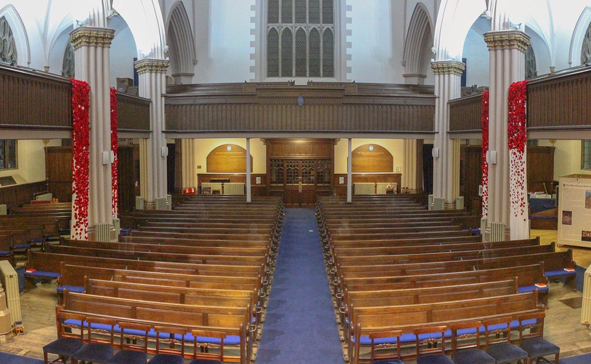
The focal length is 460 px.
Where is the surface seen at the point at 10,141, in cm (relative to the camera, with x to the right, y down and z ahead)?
(-1034, -146, 1672)

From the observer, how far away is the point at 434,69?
50.9 ft

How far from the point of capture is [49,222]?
39.5 ft

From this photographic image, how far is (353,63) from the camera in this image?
810 inches

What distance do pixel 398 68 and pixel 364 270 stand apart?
14.8 metres

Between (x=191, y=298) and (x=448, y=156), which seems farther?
(x=448, y=156)

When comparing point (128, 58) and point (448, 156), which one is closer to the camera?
point (448, 156)

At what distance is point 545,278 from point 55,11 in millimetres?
18641

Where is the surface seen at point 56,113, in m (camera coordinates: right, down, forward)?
(-5.16, -1.49, 9.97)

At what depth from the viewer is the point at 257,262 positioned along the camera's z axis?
7.95 metres

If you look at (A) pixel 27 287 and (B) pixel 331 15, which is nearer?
(A) pixel 27 287

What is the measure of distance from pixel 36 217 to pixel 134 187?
4826 millimetres

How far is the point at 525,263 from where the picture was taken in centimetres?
836

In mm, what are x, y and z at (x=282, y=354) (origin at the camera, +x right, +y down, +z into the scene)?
(-174, 2306, 6156)

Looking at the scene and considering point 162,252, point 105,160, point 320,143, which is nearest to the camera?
point 162,252

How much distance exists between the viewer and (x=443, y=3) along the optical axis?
14391 millimetres

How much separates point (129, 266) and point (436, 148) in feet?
37.2

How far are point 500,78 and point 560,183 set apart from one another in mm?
3790

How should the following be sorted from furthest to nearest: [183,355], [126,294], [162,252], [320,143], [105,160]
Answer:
[320,143] → [105,160] → [162,252] → [126,294] → [183,355]

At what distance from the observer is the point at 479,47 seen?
2150 cm

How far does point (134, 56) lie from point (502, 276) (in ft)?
62.6

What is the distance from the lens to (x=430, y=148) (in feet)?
63.1

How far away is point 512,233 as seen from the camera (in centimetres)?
1072
